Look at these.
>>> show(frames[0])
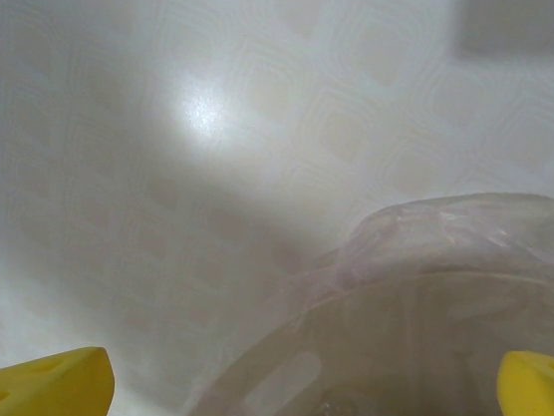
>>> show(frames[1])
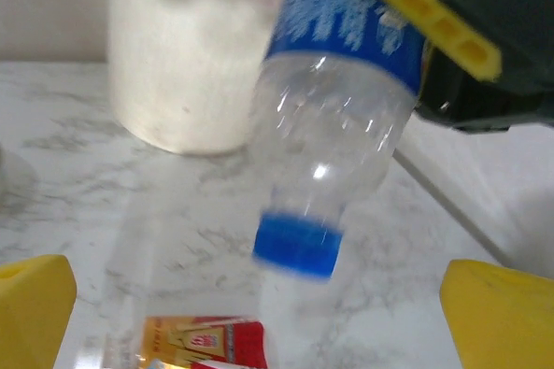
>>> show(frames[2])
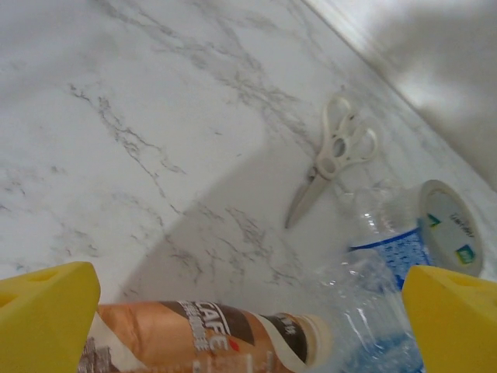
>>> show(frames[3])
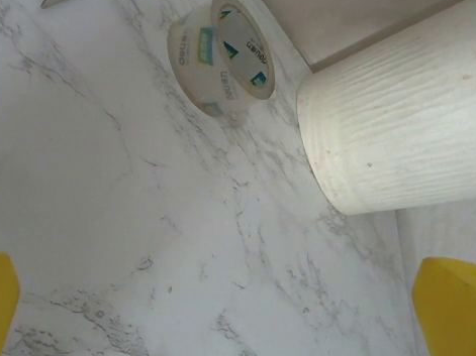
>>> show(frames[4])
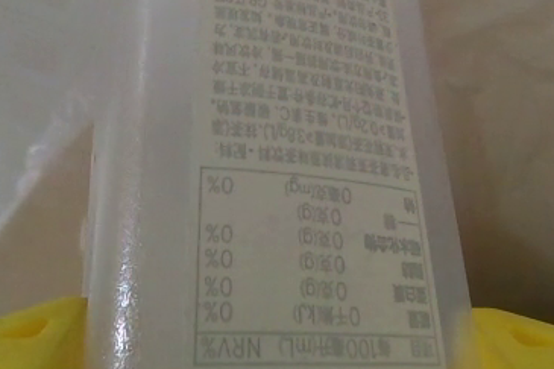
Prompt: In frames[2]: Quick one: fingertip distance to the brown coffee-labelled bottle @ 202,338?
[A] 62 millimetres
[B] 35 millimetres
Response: [A] 62 millimetres

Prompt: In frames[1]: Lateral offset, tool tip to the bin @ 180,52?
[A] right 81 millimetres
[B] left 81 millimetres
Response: [B] left 81 millimetres

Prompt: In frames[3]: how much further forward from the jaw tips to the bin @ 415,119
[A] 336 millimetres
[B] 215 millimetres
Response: [A] 336 millimetres

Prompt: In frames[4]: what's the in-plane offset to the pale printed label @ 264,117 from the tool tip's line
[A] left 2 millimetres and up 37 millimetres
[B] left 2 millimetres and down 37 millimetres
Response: [A] left 2 millimetres and up 37 millimetres

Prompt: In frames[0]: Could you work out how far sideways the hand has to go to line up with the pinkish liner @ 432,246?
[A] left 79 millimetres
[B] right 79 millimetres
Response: [B] right 79 millimetres

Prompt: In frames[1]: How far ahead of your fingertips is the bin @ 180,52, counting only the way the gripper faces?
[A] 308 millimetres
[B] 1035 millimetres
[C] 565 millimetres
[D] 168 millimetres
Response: [A] 308 millimetres

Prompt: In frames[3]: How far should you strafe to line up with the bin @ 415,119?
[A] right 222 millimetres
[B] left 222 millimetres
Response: [A] right 222 millimetres

